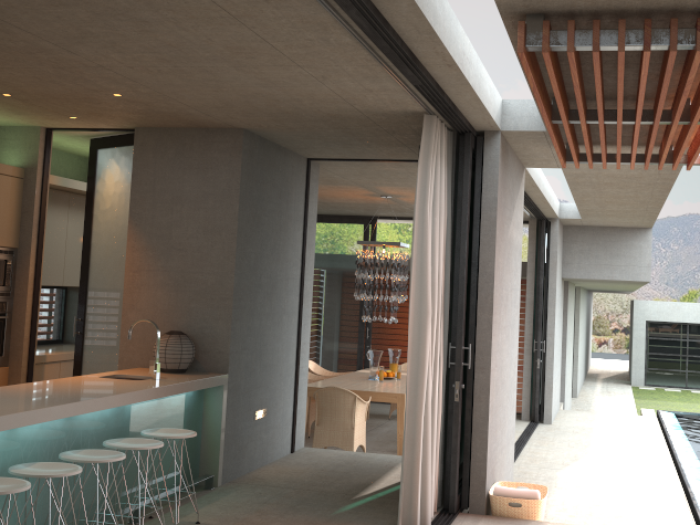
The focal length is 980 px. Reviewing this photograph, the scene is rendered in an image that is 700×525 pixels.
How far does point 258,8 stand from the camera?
15.1ft

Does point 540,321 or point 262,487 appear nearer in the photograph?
point 262,487

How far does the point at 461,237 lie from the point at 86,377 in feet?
9.83

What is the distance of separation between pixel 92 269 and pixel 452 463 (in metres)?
3.85

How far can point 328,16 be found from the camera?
4651 mm

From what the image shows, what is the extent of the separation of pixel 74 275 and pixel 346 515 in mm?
4302

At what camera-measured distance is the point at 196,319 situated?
8.23 metres

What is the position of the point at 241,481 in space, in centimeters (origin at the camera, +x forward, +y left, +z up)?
(832, 90, -183)

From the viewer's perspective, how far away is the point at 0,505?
5499 millimetres

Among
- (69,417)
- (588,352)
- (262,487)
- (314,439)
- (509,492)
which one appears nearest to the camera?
(69,417)

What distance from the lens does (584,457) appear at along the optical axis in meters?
12.4

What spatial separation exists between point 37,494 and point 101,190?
13.8 feet

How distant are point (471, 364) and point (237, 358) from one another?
6.61 ft

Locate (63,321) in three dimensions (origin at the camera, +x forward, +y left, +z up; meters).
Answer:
(10.84, 3.13, -0.64)

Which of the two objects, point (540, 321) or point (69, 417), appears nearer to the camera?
point (69, 417)

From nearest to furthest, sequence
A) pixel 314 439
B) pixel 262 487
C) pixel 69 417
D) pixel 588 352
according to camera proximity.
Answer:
pixel 69 417
pixel 262 487
pixel 314 439
pixel 588 352

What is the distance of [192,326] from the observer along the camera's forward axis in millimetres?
8239

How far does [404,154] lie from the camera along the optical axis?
30.3 ft

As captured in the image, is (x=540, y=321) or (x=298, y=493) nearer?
(x=298, y=493)

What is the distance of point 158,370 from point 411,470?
2.05m

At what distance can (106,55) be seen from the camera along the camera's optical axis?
5772mm

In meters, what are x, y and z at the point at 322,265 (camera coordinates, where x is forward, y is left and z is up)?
(17.40, 0.49, -0.05)

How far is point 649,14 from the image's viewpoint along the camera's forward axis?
4.34 m
